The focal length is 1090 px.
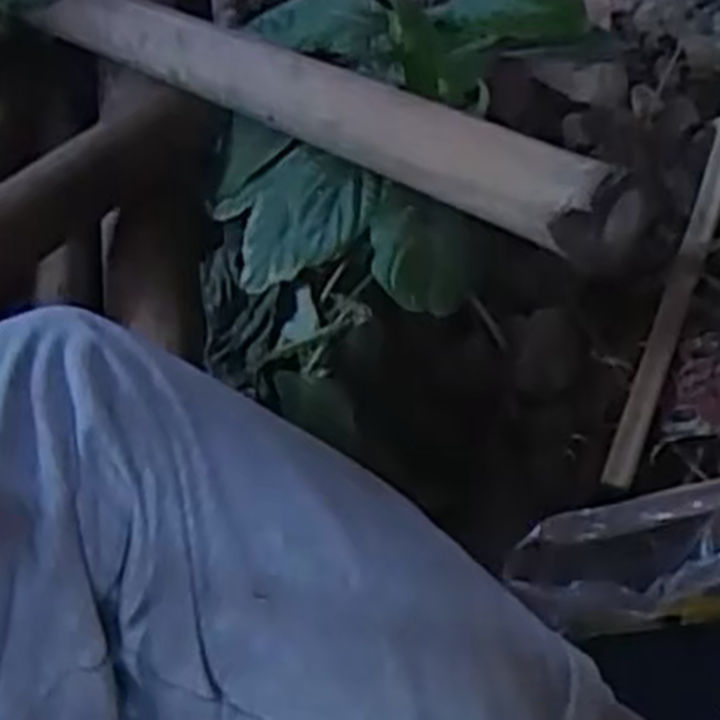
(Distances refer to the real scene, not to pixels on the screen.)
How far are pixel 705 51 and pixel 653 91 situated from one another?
90mm

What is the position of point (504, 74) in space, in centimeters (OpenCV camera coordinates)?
(13.8, -27.2, 105.8)

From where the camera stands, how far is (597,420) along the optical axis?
2.772 feet

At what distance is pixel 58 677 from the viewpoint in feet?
1.680

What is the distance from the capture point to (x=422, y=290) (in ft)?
2.118

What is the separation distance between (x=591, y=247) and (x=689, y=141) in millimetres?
523

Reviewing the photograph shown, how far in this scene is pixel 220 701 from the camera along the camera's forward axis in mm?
547

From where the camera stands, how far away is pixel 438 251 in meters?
0.663

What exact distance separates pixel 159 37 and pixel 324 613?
46.6 cm

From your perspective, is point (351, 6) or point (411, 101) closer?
point (411, 101)

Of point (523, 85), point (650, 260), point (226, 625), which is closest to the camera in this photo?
point (226, 625)

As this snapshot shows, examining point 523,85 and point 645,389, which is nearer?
point 645,389

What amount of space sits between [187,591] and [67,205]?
383mm

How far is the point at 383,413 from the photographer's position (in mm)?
768

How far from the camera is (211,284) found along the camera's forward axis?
77.1cm

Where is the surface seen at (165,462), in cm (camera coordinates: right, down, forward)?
(-9.7, 5.1, 54.6)

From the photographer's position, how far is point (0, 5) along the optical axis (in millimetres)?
950

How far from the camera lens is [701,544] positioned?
768 millimetres

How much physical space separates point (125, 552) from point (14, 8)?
584 millimetres

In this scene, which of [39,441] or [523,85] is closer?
[39,441]

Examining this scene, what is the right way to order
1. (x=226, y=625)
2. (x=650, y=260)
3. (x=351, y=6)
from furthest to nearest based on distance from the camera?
1. (x=650, y=260)
2. (x=351, y=6)
3. (x=226, y=625)

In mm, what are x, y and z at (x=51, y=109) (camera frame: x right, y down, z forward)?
(-261, -211, 932)

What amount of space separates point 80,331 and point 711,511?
1.522ft
